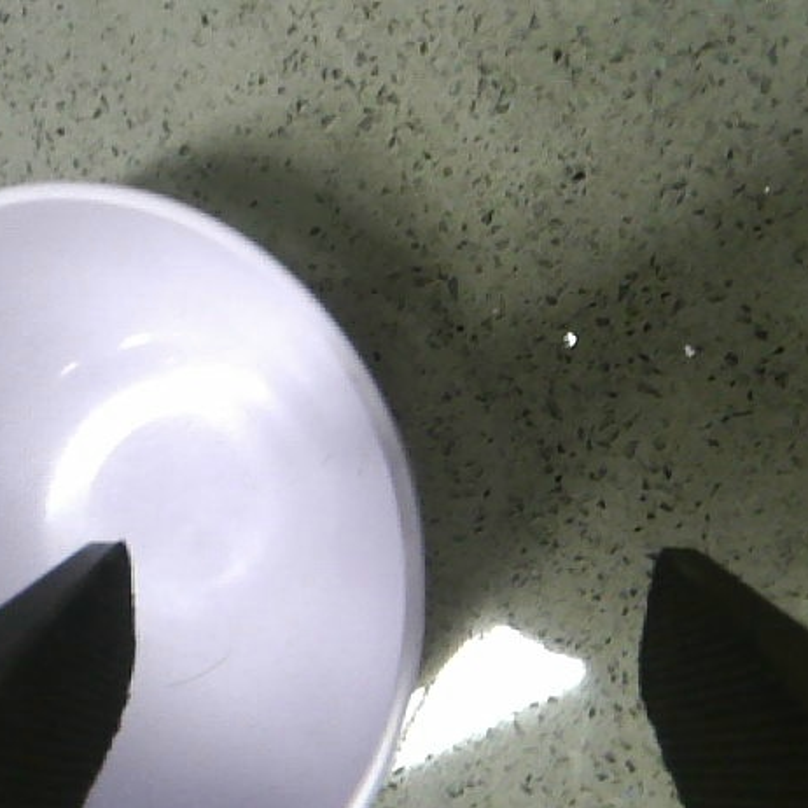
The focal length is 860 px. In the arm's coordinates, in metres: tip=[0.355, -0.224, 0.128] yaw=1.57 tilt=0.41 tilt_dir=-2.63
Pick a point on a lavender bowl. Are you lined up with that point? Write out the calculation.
Lavender bowl: pixel (100, 509)
Where the gripper would land: (428, 562)
Offset right in the picture ≈ -0.083 m
Offset up in the picture ≈ 0.000 m
Picture right, in the arm's axes = (cos(yaw), sin(yaw)) = (cos(1.57), sin(1.57)) = (0.001, 1.000)
Picture up, in the arm's axes = (-sin(yaw), cos(yaw)) = (-1.000, 0.001)
Move = offset right · picture right + offset up · picture up = -0.083 · (0.001, 1.000) + 0.000 · (-1.000, 0.001) = (0.000, -0.083) m
New position = tip + move = (0.355, -0.224) + (0.000, -0.083) = (0.355, -0.307) m
Distance to move = √(0.000² + (-0.083)²) = 0.083 m
Lined up (within 0.02 m)? 0.083 ≥ 0.02, so no
